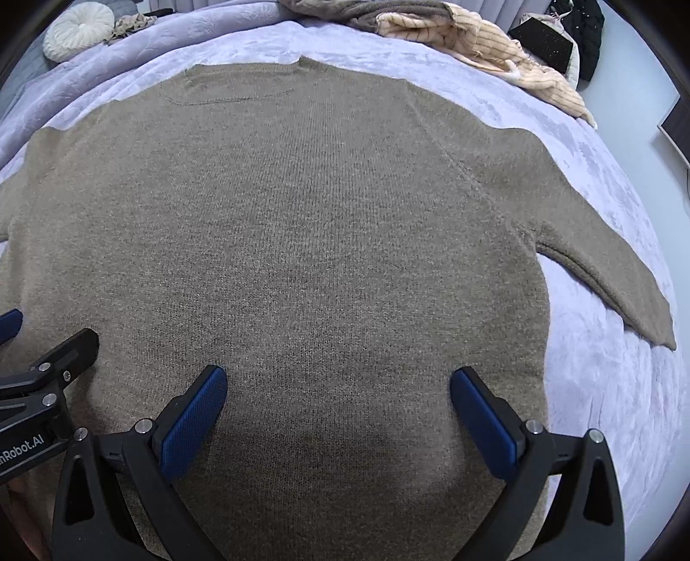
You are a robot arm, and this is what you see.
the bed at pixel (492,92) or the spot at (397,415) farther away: The bed at pixel (492,92).
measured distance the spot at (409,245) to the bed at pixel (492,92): 32.1 centimeters.
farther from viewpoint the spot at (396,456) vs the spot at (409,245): The spot at (409,245).
